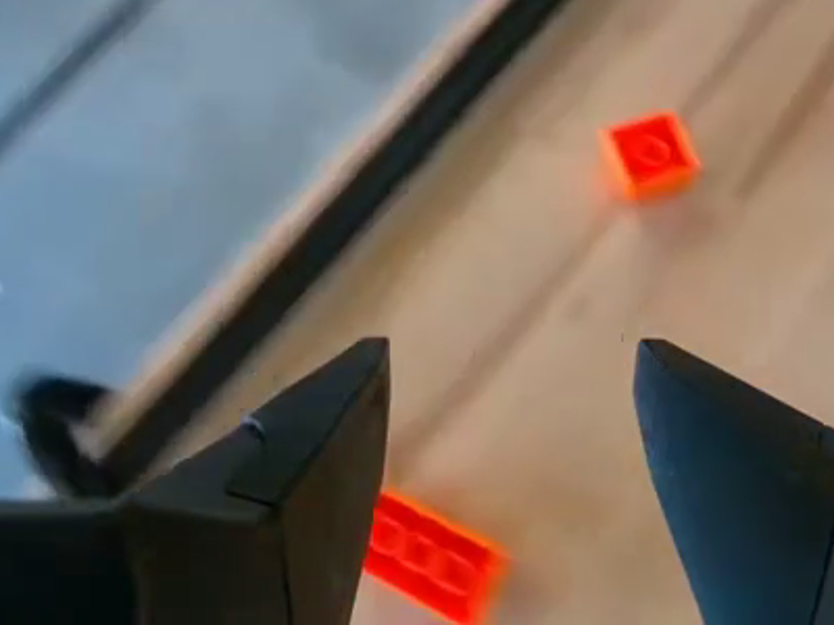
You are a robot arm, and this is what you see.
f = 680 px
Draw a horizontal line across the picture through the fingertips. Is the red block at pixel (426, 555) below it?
yes

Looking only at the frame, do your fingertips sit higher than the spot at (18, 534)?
yes

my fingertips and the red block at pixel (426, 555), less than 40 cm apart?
yes

